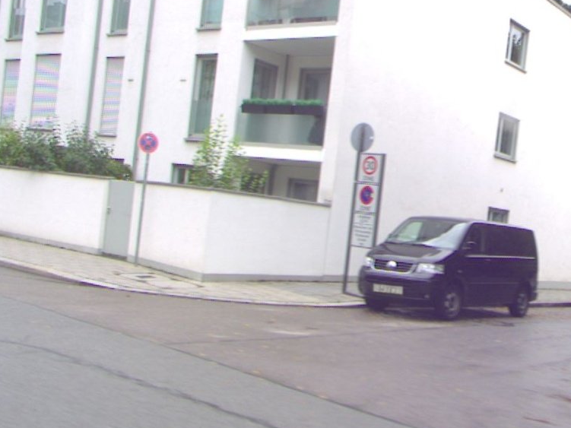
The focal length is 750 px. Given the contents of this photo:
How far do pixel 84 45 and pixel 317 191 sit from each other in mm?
8837

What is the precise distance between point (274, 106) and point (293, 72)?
2.23m

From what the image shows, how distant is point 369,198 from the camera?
15.6m

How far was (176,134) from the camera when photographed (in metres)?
21.9

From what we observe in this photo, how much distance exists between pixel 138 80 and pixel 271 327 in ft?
46.1

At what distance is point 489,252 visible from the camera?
47.5 feet

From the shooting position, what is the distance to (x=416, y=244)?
14.0 meters

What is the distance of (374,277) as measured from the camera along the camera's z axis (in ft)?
45.7

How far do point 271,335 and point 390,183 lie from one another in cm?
1001

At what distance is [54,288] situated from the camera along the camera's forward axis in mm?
13401

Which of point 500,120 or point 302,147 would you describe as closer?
point 302,147

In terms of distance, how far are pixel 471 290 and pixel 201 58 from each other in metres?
10.9

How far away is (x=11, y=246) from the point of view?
1837 centimetres

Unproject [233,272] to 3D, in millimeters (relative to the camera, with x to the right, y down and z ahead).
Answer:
(-984, 1152, 15828)

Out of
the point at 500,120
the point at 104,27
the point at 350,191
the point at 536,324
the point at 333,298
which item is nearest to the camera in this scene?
the point at 536,324

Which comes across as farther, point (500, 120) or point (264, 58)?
point (500, 120)

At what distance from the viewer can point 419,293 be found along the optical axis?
13.1 meters

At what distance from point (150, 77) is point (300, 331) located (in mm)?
14004

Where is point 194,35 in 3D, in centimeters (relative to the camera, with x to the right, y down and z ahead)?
(-232, -462, 2161)

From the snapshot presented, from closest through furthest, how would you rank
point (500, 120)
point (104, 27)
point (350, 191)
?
1. point (350, 191)
2. point (500, 120)
3. point (104, 27)

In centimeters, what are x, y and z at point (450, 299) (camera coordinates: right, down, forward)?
(299, 152, 1344)

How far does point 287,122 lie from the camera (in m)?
21.0

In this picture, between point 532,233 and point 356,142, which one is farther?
point 532,233
